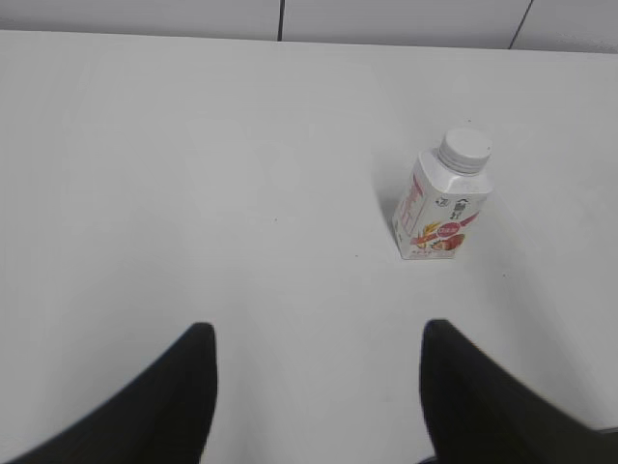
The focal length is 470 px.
Find the depth of the point at 569,324. Measure in cm.
42.8 cm.
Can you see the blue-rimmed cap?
No.
Tell me the distance from the viewpoint to the bottle. Measure in cm.
41.2 cm.
